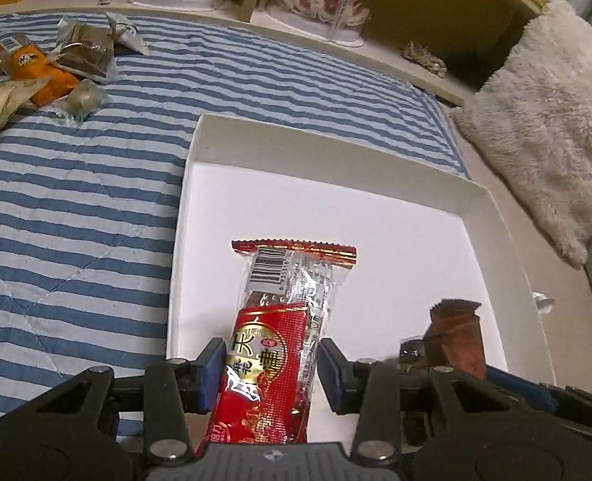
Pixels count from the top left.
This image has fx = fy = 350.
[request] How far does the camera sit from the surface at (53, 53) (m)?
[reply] 0.248m
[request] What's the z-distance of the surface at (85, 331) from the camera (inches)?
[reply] 7.2in
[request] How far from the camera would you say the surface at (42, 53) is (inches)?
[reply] 10.2in
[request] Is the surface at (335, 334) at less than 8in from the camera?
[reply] nope
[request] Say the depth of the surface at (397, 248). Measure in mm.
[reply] 323mm
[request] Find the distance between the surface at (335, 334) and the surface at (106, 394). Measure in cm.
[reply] 19.4cm
